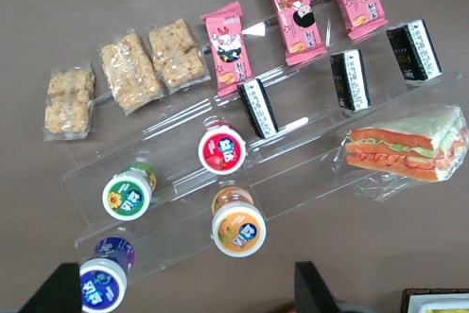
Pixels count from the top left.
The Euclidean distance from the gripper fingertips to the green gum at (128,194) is 0.285m.
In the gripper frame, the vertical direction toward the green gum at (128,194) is down.
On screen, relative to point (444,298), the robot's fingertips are higher.
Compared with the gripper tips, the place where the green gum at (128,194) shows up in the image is higher.
